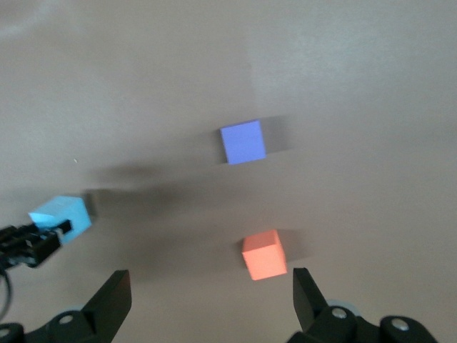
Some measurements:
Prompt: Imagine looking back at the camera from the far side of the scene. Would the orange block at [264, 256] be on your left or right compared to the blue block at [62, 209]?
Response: left

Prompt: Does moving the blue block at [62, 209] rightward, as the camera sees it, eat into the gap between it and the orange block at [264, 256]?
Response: yes

